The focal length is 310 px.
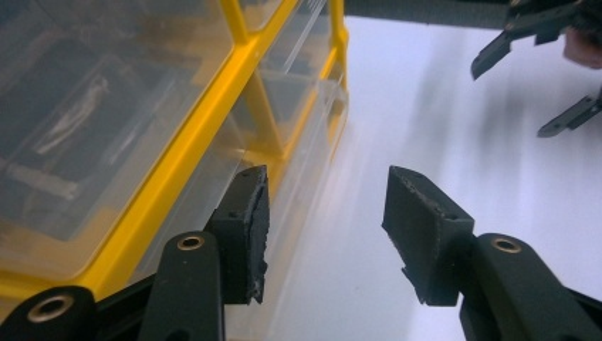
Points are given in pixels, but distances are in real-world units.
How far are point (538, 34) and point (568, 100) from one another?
0.147 m

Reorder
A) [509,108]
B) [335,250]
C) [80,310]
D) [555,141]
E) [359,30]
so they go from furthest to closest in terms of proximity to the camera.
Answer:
[359,30], [509,108], [555,141], [335,250], [80,310]

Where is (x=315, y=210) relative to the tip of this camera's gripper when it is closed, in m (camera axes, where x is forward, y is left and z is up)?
(0.220, -0.006, -0.036)

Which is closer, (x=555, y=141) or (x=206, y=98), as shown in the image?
(x=206, y=98)

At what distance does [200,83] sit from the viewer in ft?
0.429

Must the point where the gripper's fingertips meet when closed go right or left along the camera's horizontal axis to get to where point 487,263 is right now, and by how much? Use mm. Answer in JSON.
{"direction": "right", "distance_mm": 28}

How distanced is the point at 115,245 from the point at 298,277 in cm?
22.0

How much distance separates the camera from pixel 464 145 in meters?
0.349

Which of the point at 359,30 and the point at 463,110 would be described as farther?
the point at 359,30

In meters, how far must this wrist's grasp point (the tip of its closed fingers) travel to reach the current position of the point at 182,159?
0.059

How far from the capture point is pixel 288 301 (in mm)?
293

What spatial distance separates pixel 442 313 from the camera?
0.272m

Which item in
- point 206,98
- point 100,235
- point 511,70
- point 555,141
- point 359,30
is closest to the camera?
point 100,235

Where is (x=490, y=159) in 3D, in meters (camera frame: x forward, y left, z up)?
(0.337, -0.208, 0.012)

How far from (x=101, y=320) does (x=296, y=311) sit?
0.829 ft

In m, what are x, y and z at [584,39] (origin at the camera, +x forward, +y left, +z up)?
(0.263, -0.242, 0.113)

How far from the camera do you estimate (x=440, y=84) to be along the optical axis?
396 mm

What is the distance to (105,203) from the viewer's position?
0.348 ft

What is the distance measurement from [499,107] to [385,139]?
0.470 ft

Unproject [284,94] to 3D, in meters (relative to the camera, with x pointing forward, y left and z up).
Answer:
(0.173, 0.009, 0.043)

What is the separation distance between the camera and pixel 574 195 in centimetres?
30.6

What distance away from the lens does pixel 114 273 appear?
0.341ft

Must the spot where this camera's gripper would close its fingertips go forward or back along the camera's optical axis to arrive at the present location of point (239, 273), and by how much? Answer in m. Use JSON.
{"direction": "back", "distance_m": 0.038}

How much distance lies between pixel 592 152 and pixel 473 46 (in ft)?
0.636

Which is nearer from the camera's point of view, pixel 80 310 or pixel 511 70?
pixel 80 310

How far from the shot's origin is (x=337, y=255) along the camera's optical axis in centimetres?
30.8
